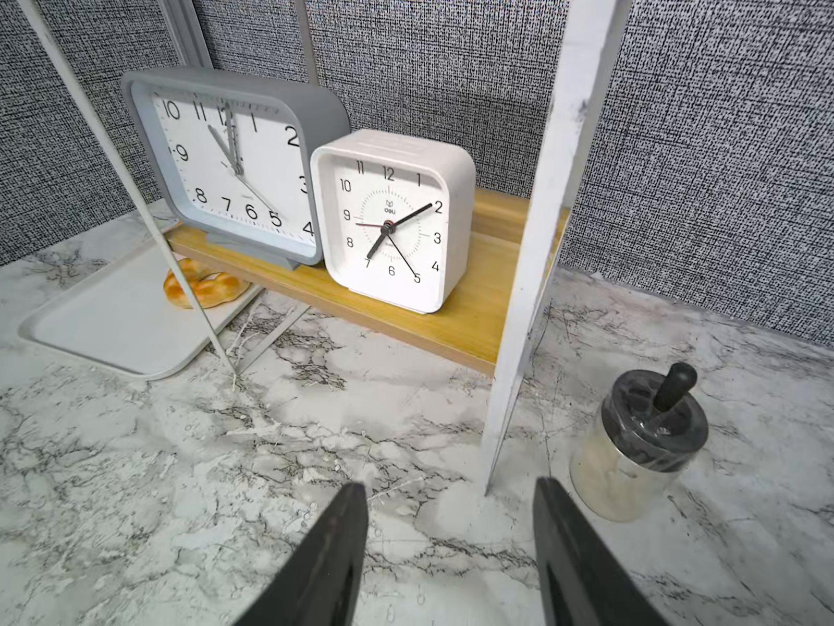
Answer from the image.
Robot, how far forward along the tool axis is the square white clock seen at 390,223 from your fingertips? Measure in cm. Round it. Say it as you would aloud.

fourteen centimetres

Robot, how far forward along the tool axis is the black-lidded jar seen at 645,450 from your fingertips? Measure in cm. Round it. Say it as you would aloud.

ten centimetres

Robot, how far forward along the tool axis is the grey clock seen at 234,161 from your fingertips? Measure in cm. Round it. Say it as you would aloud.

eighteen centimetres

what's the in-plane offset to the square white clock seen at 390,223 from the tool tip's line
Measure in cm. Round it. Say it as you would aloud.

four centimetres to the left, four centimetres up

Quick one: lateral offset from the jaws to the black-lidded jar seen at 645,450? Measure in cm. Round it. Say it as you would aloud.

thirteen centimetres to the right

If the end effector should aim straight at the grey clock seen at 234,161, what in-plane move is needed? Measure in cm. Round it. Say it as you would aloud.

fourteen centimetres to the left, six centimetres up

